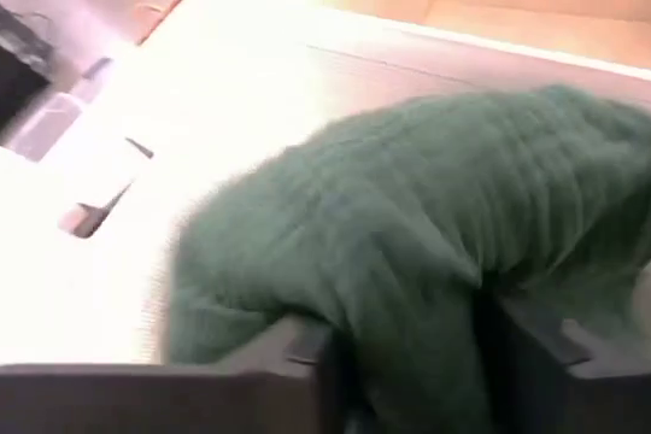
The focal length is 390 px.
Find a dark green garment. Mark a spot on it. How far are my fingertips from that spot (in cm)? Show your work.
Where the fingertips would meet: at (421, 288), depth ≈ 11.0 cm
Dark green garment: at (412, 326), depth ≈ 7.6 cm
Ahead = object depth − fingertip depth = 7.6 − 11.0 = -3.4 cm
Right of the fingertips ≈ -0.5 cm
Down from the fingertips ≈ 0.1 cm
Distance = √(ahead² + right² + down²) = √((-3.4)² + (-0.5)² + 0.1²) = 3.4 cm
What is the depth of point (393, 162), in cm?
8.4
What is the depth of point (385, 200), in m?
0.08
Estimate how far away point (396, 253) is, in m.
0.07
